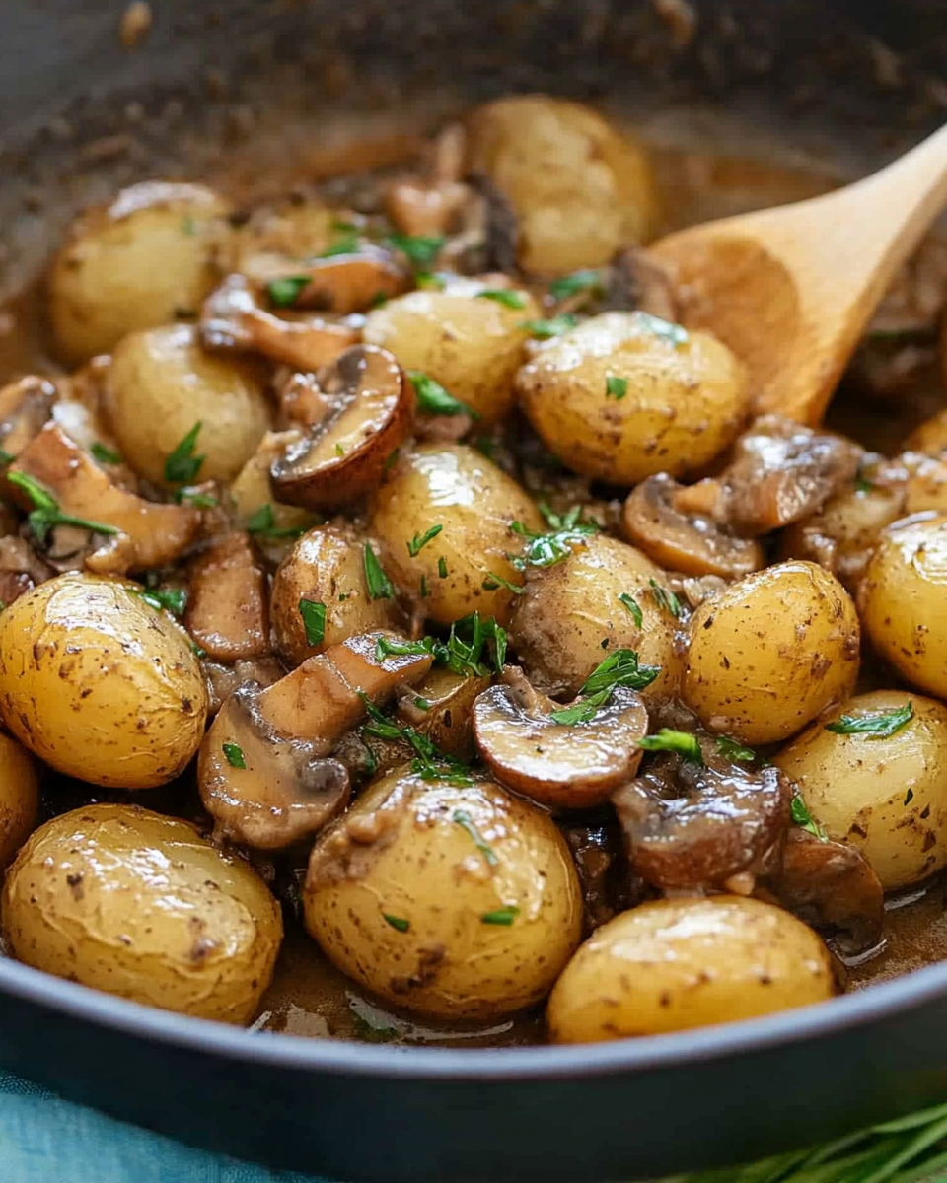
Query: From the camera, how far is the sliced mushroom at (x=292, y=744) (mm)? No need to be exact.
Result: 325 mm.
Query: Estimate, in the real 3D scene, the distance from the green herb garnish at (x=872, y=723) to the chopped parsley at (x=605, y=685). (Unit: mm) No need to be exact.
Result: 45 mm.
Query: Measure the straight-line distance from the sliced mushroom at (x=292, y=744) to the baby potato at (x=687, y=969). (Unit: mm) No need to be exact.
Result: 76 mm.
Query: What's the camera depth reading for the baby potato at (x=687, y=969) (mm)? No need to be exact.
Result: 288 mm.
